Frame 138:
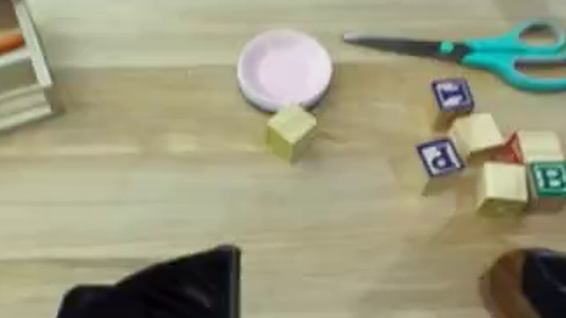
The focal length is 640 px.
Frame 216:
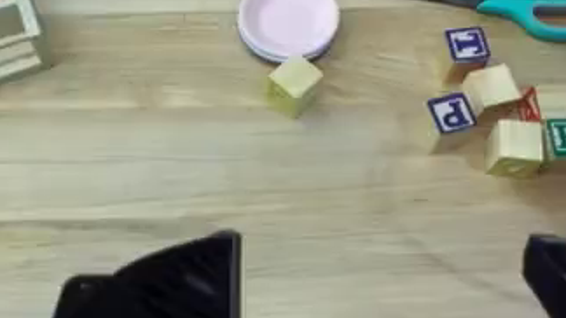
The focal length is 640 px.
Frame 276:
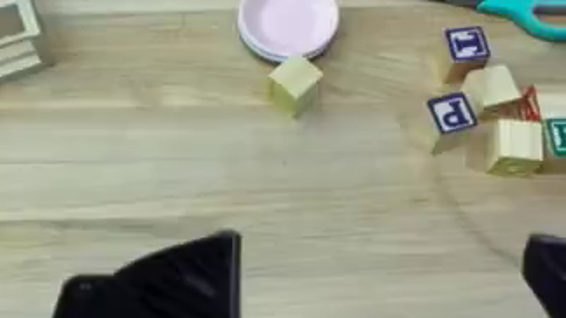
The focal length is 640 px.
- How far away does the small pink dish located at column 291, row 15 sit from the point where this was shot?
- Estimated at 53.7 cm.
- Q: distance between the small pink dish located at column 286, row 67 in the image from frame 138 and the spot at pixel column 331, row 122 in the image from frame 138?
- About 6.7 cm, straight-line.
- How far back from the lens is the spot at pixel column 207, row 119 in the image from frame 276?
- Somewhere near 49.7 cm.
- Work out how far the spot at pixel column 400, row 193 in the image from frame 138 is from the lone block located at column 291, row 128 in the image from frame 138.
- Just about 10.2 cm.
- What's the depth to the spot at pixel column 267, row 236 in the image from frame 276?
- Maybe 45.5 cm.
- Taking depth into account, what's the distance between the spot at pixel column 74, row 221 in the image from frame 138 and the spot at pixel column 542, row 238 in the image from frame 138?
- About 36.1 cm, straight-line.
